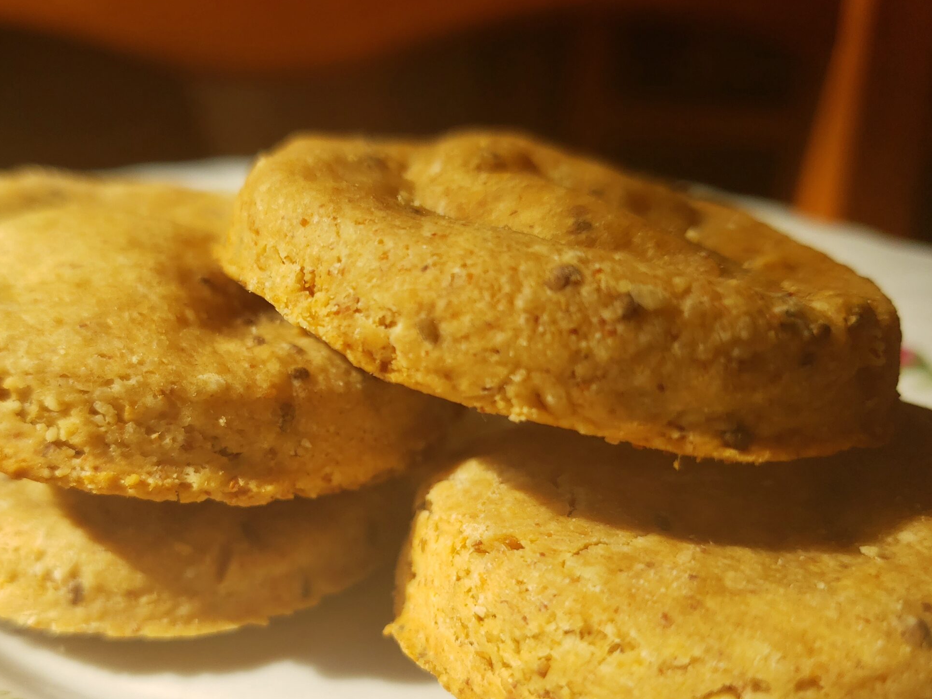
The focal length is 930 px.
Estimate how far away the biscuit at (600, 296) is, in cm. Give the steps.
Edges: (241, 189), (895, 399)
Actual size ≈ 7.6 cm
Apparent size = √((895 - 241)² + (399 - 189)²) = 687 px
Distance = focal length × actual size / apparent size = 930 × 7.6 / 687 = 10.3 cm
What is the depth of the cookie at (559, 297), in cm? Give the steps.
Edges: (240, 190), (899, 397)
Actual size ≈ 7.6 cm
Apparent size = √((899 - 240)² + (397 - 190)²) = 691 px
Distance = focal length × actual size / apparent size = 930 × 7.6 / 691 = 10.2 cm
